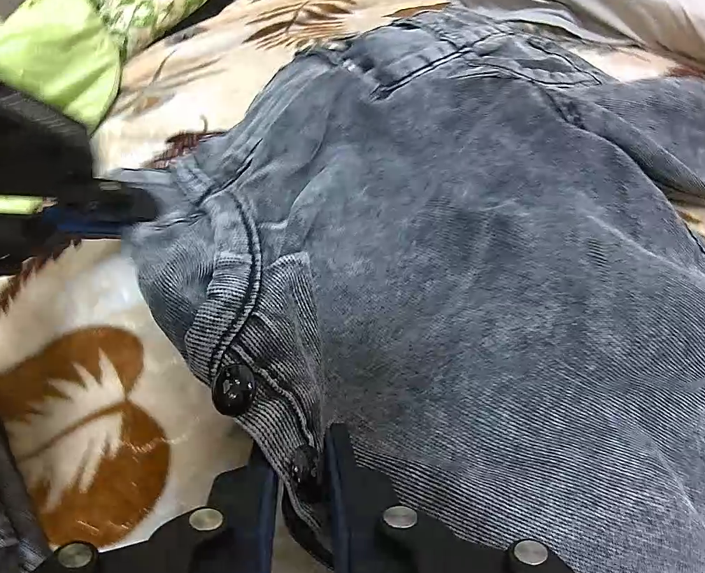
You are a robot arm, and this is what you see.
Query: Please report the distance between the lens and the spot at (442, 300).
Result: ~13 centimeters
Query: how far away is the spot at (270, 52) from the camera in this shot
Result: ~33 centimeters
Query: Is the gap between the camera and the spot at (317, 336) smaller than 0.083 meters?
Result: no
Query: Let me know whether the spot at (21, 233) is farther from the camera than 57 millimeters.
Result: yes
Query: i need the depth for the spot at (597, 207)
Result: ~15 centimeters
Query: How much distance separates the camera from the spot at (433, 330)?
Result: ~13 centimeters
